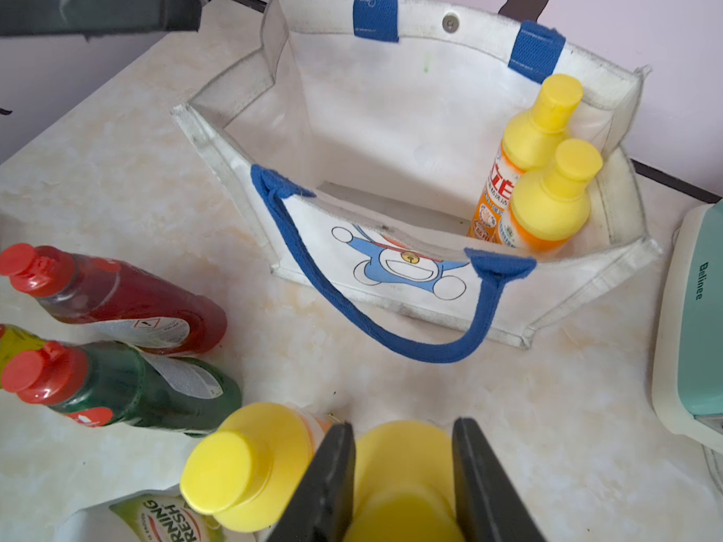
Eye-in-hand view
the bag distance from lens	40.5 cm
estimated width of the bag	30.0 cm
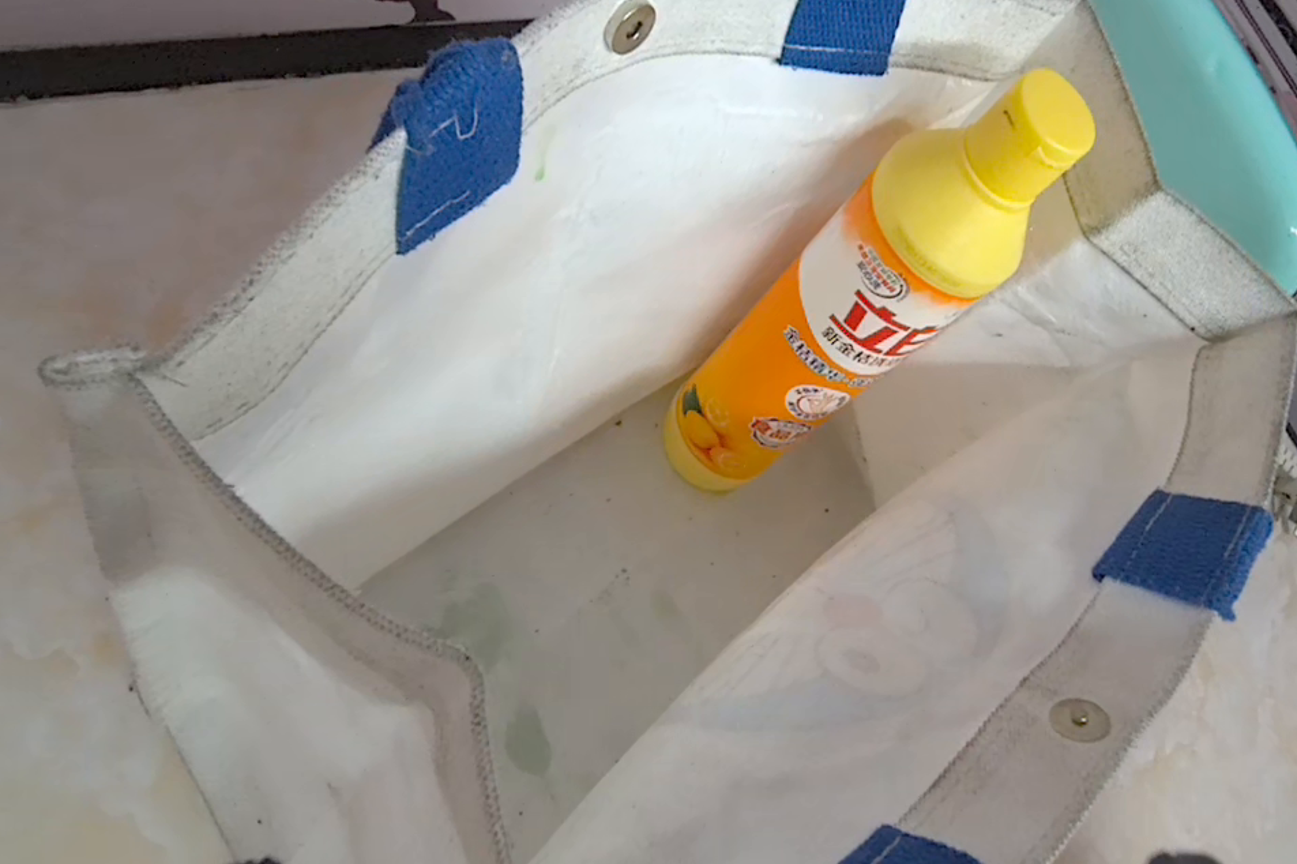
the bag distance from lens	38.3 cm
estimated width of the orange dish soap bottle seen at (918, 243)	5.1 cm
